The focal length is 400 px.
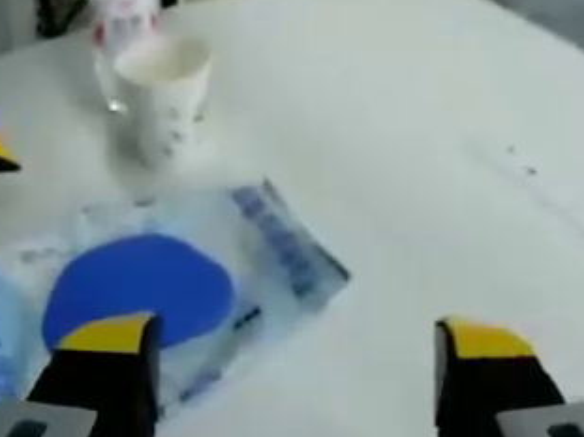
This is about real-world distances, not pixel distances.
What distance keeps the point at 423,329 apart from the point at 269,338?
0.090 meters

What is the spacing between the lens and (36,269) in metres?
0.203

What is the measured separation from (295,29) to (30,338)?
46.6 centimetres

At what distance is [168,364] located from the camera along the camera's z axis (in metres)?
0.187

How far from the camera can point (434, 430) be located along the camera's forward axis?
17.9 cm

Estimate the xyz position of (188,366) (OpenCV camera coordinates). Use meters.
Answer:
(-0.051, 0.077, 0.188)

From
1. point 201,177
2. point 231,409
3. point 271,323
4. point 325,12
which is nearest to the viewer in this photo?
point 231,409

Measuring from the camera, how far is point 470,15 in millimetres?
629

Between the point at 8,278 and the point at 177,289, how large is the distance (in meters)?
0.106

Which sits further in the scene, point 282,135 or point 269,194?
point 282,135

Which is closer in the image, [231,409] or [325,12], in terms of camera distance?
[231,409]

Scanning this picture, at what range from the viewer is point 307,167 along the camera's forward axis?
30.3 centimetres

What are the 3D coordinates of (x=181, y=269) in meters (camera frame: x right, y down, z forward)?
(-0.062, 0.030, 0.219)

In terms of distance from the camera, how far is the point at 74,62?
381 millimetres

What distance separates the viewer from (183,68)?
10.66 inches

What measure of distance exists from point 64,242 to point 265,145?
17.2 centimetres

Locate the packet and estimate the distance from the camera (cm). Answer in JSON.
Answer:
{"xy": [151, 291], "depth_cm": 20.7}

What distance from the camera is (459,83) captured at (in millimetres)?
428

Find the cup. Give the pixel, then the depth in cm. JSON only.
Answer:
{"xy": [164, 94], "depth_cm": 22.7}
